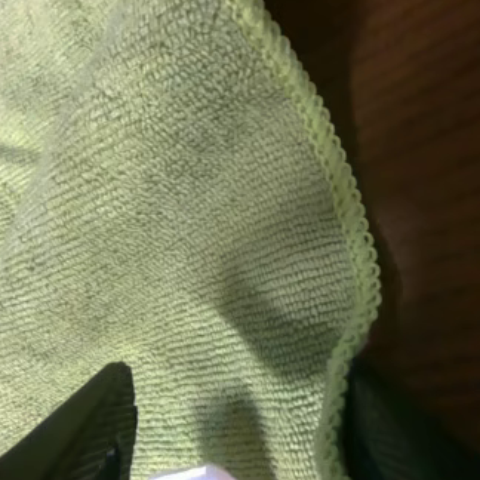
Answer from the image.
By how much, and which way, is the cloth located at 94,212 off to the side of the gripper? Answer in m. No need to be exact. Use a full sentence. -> The left/right displacement of the cloth located at 94,212 relative to the tool tip is 0.03 metres left.
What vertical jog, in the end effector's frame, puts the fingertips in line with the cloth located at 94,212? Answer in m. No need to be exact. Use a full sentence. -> The TCP, moving up or down in the end effector's frame to center on the cloth located at 94,212, needs to go 0.02 metres up.
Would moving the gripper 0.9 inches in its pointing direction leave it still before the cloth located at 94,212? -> Yes
